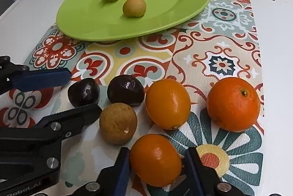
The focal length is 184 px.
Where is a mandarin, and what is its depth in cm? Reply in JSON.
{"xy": [155, 160], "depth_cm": 10.5}
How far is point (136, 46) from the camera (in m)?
0.19
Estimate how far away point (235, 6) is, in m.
0.22
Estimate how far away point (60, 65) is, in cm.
18.6
